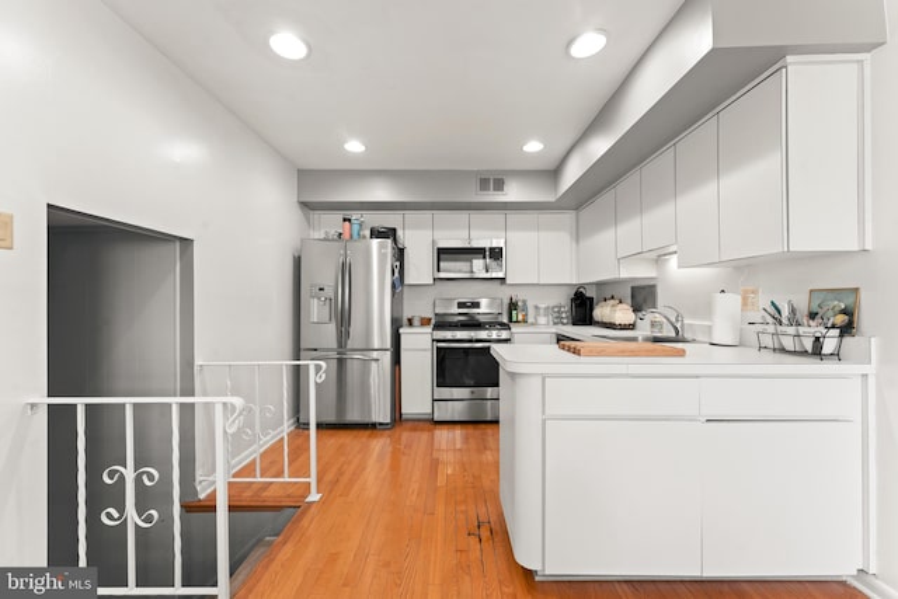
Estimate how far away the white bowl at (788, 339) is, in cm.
202.5
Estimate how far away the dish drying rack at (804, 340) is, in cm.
190.7
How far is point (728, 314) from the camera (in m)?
2.41
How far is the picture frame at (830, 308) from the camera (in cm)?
188.1
